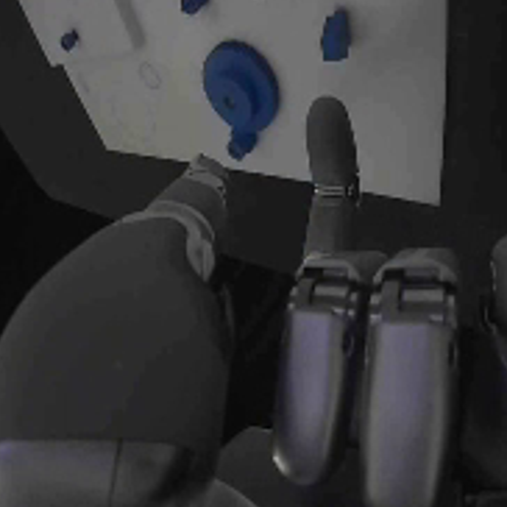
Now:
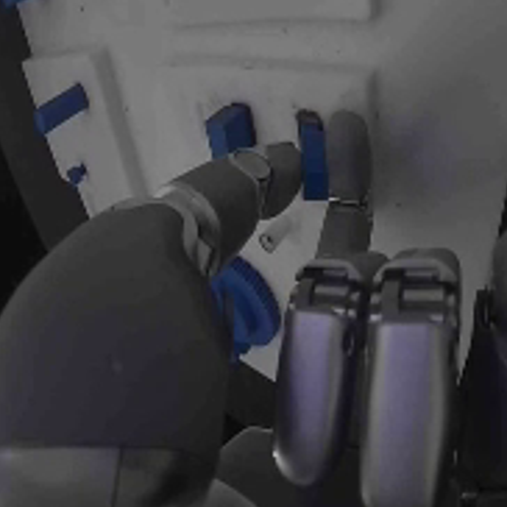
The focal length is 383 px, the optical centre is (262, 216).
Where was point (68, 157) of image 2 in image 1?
[57, 26]
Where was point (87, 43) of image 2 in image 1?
out of view
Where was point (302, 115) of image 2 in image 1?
out of view
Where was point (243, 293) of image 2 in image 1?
[241, 68]
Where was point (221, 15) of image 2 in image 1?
out of view
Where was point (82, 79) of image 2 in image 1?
out of view
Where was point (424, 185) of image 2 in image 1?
out of view
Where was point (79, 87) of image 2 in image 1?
out of view
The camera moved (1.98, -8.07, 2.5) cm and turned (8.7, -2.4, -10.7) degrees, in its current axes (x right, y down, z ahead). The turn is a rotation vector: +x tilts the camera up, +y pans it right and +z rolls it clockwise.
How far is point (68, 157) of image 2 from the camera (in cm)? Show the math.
Same point in image 1: (57, 26)
Lens distortion: too large to triangulate
Depth by eye ~ 32.6 cm
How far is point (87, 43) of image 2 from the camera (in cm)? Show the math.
Same point in image 1: out of view, so can't triangulate
Depth by eye ~ 24.3 cm
